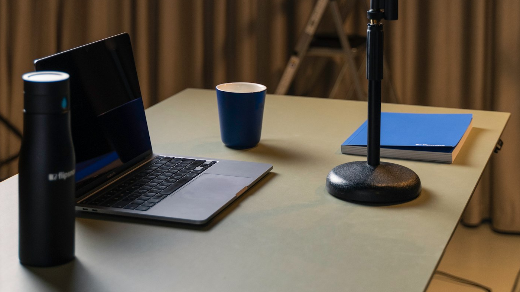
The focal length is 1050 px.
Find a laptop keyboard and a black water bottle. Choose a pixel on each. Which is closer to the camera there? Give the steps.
Laptop keyboard: at (150, 184), depth ≈ 126.9 cm
Black water bottle: at (46, 172), depth ≈ 103.2 cm
Comparison: 103.2 < 126.9
Closer to the camera: black water bottle
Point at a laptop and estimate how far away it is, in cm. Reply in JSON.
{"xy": [130, 144], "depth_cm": 133.7}
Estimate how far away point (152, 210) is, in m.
1.181
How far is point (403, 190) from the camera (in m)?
1.228
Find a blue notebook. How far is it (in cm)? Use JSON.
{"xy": [415, 136], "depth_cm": 145.4}
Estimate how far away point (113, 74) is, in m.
1.323
